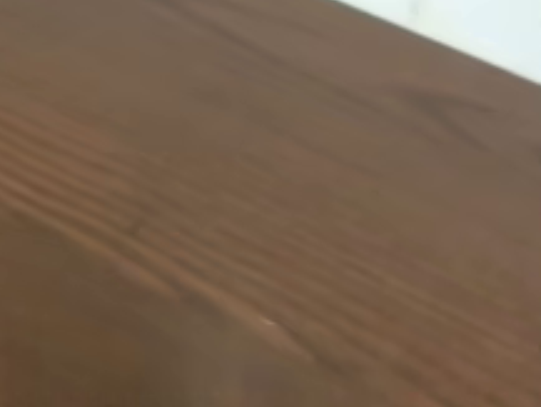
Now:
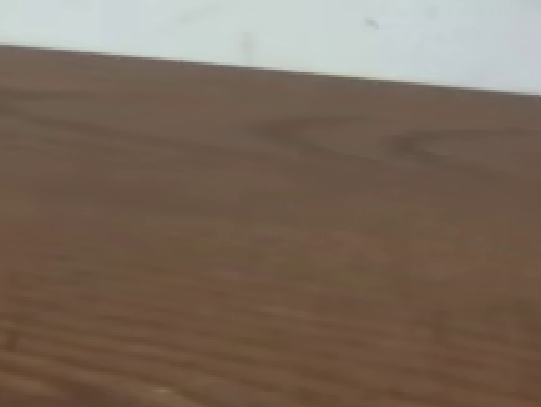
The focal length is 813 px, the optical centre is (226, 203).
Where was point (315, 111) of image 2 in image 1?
[467, 94]
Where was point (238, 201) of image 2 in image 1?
[375, 160]
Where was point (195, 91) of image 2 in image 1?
[353, 38]
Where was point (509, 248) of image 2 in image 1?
out of view
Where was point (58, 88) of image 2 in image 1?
out of view
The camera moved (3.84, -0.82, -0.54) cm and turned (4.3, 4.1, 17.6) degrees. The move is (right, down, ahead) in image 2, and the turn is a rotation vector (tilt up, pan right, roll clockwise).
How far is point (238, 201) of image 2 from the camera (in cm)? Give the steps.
In image 1: (375, 160)
Lens distortion: small
Without the rotation = (375, 160) rotated by (-4.3, -4.1, -17.6) degrees = (306, 187)
Shift in x = 306 - 238 = 68 px
Pixels from centre = 306 - 226 = 80 px
Depth = (focal length * move right - pixels from centre * move ahead) / shift = (813 * 3.84 - 80 * (-0.54)) / 68 = (3121.92 - (-43.2)) / 68 = 3165.12 / 68 = 46.5 cm
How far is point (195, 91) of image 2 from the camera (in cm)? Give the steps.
In image 1: (353, 38)
Lens distortion: small
Without the rotation = (353, 38) rotated by (-4.3, -4.1, -17.6) degrees = (248, 79)
Shift in x = 248 - 195 = 53 px
Pixels from centre = 248 - 226 = 22 px
Depth = (focal length * move right - pixels from centre * move ahead) / shift = (813 * 3.84 - 22 * (-0.54)) / 53 = (3121.92 - (-11.88)) / 53 = 3133.8 / 53 = 59.1 cm
